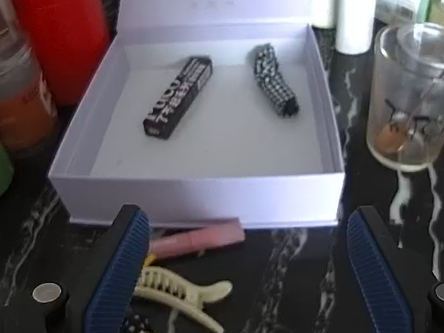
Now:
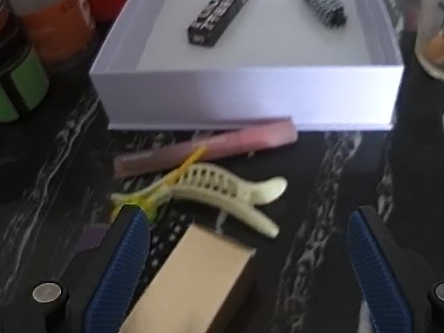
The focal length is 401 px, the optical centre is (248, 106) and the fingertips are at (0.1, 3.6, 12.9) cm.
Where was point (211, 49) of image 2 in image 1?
[166, 141]
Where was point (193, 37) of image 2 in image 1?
[148, 130]
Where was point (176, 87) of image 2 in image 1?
[130, 190]
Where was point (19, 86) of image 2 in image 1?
out of view
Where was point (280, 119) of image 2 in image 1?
[228, 220]
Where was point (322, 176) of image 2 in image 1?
[268, 274]
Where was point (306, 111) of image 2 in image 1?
[253, 212]
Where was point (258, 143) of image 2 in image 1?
[207, 243]
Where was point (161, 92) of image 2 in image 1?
[116, 193]
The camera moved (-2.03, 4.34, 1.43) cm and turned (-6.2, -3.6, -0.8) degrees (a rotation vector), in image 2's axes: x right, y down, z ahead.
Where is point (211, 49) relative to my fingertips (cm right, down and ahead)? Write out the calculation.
Same point in image 1: (166, 141)
Lens distortion: small
With the camera's turn undone = (166, 141) rotated by (6.2, 3.6, 0.8) degrees = (192, 96)
Shift in y = 96 - 49 = 47 px
Pixels from centre = 96 - 106 = -10 px
Depth = (focal length * move down - pixels from centre * move ahead) / shift = (401 * 4.34 - (-10) * 1.43) / 47 = (1740.34 - (-14.3)) / 47 = 1754.64 / 47 = 37.3 cm
Right of the camera = (x - centre x) * depth / focal length = (211 - 248) * 37.3 / 401 = -3.4 cm
Down from the camera = (y - centre y) * depth / focal length = (49 - 106) * 37.3 / 401 = -5.3 cm
From the fingertips = (right, down, depth) - fingertips = (-3.4, -5.3, 37.3) - (0.1, 3.6, 12.9) = (-3.5, -8.9, 24.4) cm
If I closed now, would that point be between the fingertips? no
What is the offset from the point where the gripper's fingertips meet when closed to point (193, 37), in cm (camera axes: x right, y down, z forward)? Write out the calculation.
Same point in image 1: (148, 130)
Lens distortion: small
With the camera's turn undone = (148, 130) rotated by (6.2, 3.6, 0.8) degrees = (174, 85)
Shift in y = 85 - 37 = 48 px
Pixels from centre = 85 - 106 = -21 px
Depth = (focal length * move down - pixels from centre * move ahead) / shift = (401 * 4.34 - (-21) * 1.43) / 48 = (1740.34 - (-30.03)) / 48 = 1770.37 / 48 = 36.9 cm
Right of the camera = (x - centre x) * depth / focal length = (193 - 248) * 36.9 / 401 = -5.1 cm
Down from the camera = (y - centre y) * depth / focal length = (37 - 106) * 36.9 / 401 = -6.3 cm
From the fingertips = (right, down, depth) - fingertips = (-5.1, -6.3, 36.9) - (0.1, 3.6, 12.9) = (-5.2, -9.9, 24.0) cm
If I closed now, would that point be between the fingertips? no
